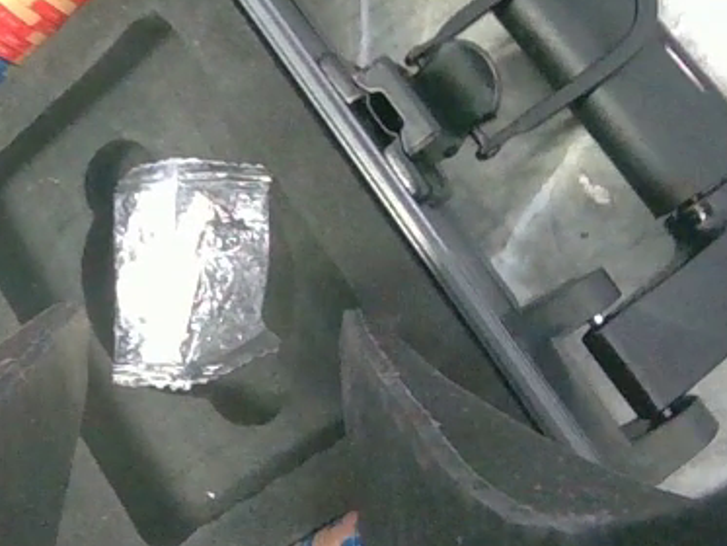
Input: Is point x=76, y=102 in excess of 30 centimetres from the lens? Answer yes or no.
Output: no
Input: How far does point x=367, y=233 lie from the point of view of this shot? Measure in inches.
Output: 6.1 inches
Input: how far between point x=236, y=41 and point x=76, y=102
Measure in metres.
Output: 0.043 metres
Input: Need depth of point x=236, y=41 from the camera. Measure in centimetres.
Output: 16.1 centimetres
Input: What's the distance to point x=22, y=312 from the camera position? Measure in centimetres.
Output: 18.0 centimetres
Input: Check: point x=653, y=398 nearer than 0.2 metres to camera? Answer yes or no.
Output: yes
